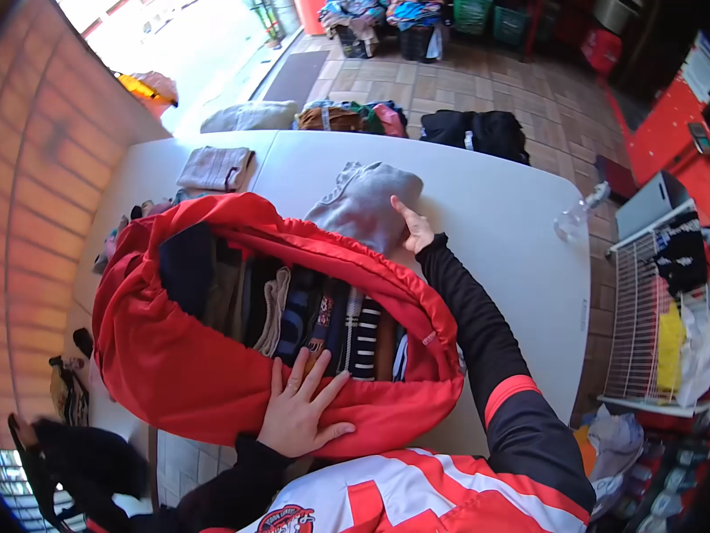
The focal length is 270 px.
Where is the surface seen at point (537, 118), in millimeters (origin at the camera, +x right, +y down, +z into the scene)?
(1369, -1099, 1476)

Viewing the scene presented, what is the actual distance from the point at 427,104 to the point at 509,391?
184.7 cm

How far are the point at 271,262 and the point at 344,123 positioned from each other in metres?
0.68

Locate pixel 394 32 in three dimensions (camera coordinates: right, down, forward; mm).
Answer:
(313, -1799, 1510)

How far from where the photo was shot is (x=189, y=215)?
303 millimetres

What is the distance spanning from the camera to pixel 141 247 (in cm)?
28.5

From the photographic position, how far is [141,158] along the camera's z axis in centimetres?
104.9

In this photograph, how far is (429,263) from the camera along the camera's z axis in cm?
43.4

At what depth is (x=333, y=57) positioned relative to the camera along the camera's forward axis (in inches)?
73.45

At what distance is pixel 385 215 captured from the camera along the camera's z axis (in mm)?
542

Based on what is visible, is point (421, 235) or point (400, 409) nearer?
point (400, 409)

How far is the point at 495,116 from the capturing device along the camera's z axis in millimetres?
812

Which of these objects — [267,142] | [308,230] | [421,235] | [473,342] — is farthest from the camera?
[267,142]

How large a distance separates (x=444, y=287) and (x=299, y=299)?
217 mm

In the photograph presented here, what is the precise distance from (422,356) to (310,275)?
18.5 cm

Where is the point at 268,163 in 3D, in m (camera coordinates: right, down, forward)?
(-0.243, -0.291, 0.706)

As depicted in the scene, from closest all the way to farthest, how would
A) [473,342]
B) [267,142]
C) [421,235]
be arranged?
[473,342] → [421,235] → [267,142]

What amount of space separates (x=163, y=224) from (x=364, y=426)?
35.3 centimetres

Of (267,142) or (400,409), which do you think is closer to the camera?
(400,409)

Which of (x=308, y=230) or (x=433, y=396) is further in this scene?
(x=308, y=230)

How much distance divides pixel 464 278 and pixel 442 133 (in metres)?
0.71

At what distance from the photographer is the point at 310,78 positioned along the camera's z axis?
181.1cm

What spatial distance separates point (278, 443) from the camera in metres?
0.27
